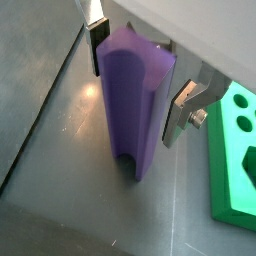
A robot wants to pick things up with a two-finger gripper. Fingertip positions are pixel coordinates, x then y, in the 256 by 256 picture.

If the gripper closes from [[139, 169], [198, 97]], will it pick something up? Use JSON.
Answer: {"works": false, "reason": "misses"}

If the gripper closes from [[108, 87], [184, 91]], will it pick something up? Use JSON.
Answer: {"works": false, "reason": "finger_hits_object"}

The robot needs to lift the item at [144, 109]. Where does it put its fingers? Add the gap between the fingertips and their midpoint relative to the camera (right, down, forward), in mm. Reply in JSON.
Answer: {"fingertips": [[92, 74], [176, 101]], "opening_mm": 87, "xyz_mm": [7, -30, 155]}

